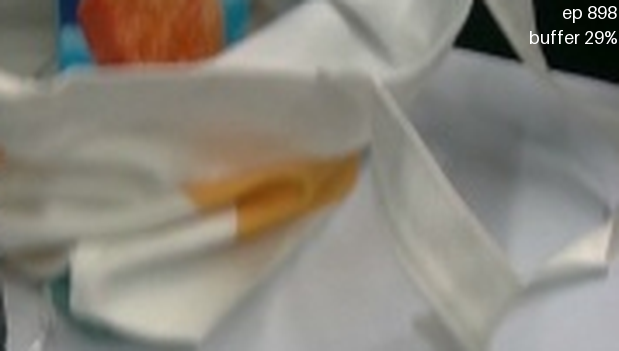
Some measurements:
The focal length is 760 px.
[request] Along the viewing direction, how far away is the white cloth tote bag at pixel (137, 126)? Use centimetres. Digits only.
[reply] 25.2
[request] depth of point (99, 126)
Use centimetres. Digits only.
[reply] 24.6
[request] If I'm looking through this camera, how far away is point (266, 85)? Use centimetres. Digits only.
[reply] 25.3
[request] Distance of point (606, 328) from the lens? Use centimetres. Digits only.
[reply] 31.7
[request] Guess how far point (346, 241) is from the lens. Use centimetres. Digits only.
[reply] 34.4
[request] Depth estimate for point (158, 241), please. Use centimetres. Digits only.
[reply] 27.4
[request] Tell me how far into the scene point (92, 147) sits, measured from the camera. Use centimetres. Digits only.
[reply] 25.4
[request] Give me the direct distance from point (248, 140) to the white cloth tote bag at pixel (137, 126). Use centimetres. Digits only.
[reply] 4.2
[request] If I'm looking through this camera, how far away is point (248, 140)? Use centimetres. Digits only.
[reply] 27.4
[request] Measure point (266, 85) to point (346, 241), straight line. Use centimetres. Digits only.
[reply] 11.4
